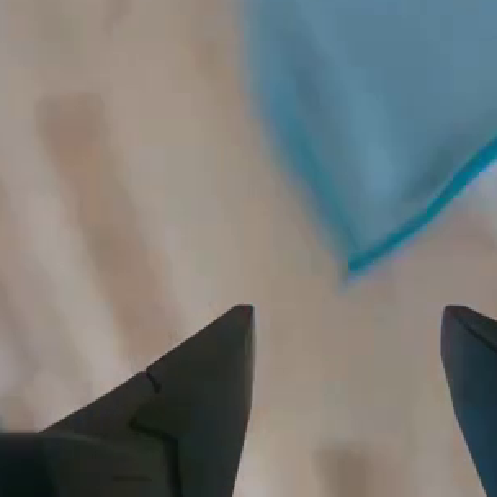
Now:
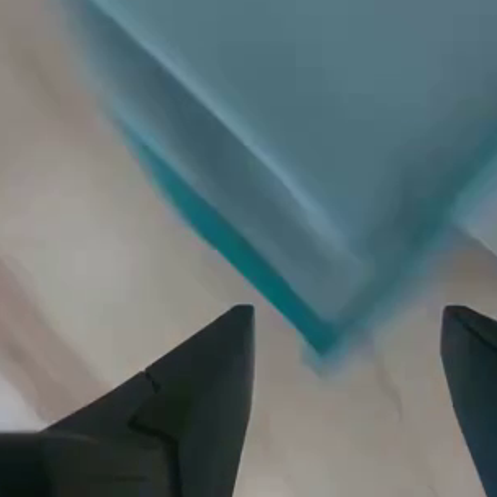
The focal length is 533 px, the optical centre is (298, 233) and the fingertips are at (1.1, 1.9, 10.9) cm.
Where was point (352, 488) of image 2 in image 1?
[353, 411]
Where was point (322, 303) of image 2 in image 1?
[363, 234]
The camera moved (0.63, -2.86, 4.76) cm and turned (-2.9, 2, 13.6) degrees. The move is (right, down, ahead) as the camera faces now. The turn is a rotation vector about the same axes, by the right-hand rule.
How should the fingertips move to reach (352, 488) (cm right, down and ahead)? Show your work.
Match in image 1: (353, 411)
Lens distortion: small
Without the rotation = (353, 411) rotated by (2.9, -2, -13.6) degrees = (370, 366)
Parallax in y = 366 − 488 = -122 px
Pixels from centre = 366 − 233 = 133 px
Depth = (focal length × move down − pixels from centre × move ahead) / parallax = (533 × (-2.86) − 133 × 4.76) / (-122) = (-1524.38 − 633.08) / (-122) = -2157.46 / (-122) = 17.7 cm
Right of the camera = (x − centre x) × depth / focal length = (352 − 298) × 17.7 / 533 = 1.8 cm
Down from the camera = (y − centre y) × depth / focal length = (488 − 233) × 17.7 / 533 = 8.5 cm
From the fingertips = (right, down, depth) − fingertips = (1.8, 8.5, 17.7) − (1.1, 1.9, 10.9) = (0.7, 6.6, 6.8) cm
Between the fingers? no
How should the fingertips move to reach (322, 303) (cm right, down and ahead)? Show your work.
Match in image 1: (363, 234)
Lens distortion: small
Without the rotation = (363, 234) rotated by (2.9, -2, -13.6) degrees = (340, 194)
Parallax in y = 194 − 303 = -109 px
Pixels from centre = 194 − 233 = -39 px
Depth = (focal length × move down − pixels from centre × move ahead) / parallax = (533 × (-2.86) − (-39) × 4.76) / (-109) = (-1524.38 − (-185.64)) / (-109) = -1338.74 / (-109) = 12.3 cm
Right of the camera = (x − centre x) × depth / focal length = (322 − 298) × 12.3 / 533 = 0.6 cm
Down from the camera = (y − centre y) × depth / focal length = (303 − 233) × 12.3 / 533 = 1.6 cm
From the fingertips = (right, down, depth) − fingertips = (0.6, 1.6, 12.3) − (1.1, 1.9, 10.9) = (-0.5, -0.3, 1.4) cm
Between the fingers? maybe
